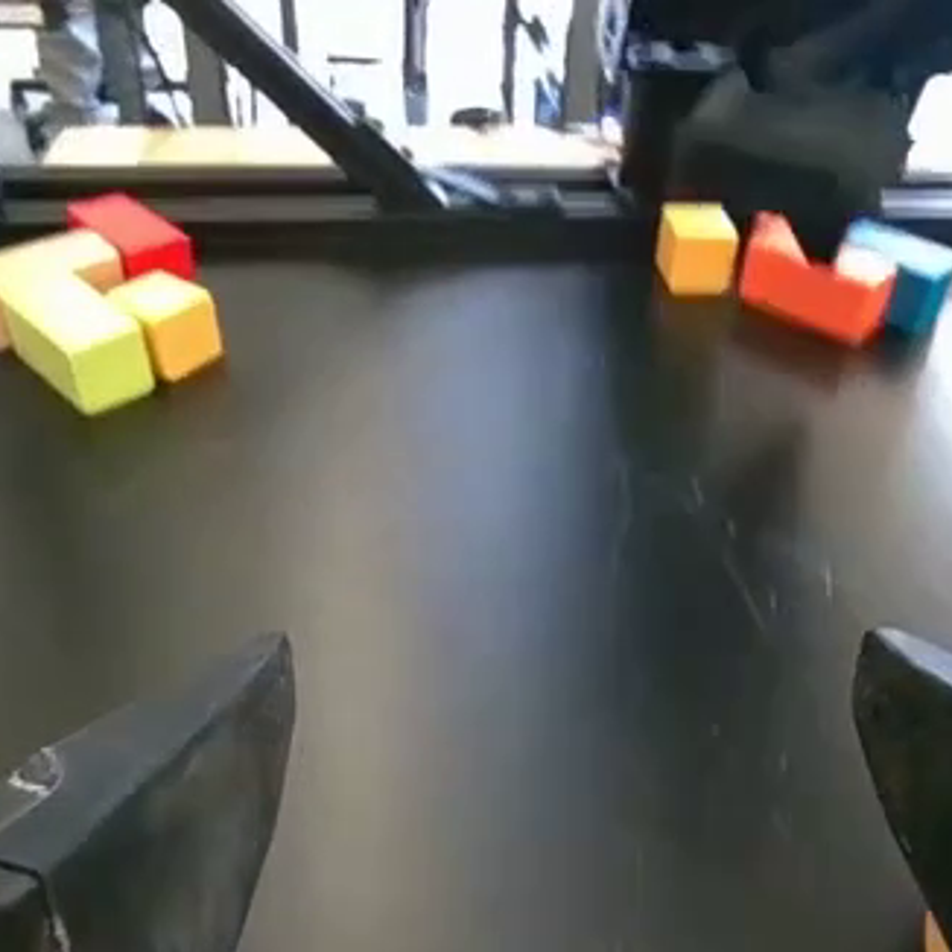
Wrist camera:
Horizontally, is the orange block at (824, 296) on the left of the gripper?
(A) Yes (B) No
(B) No

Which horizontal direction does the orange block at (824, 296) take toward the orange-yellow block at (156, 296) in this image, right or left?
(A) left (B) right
(A) left

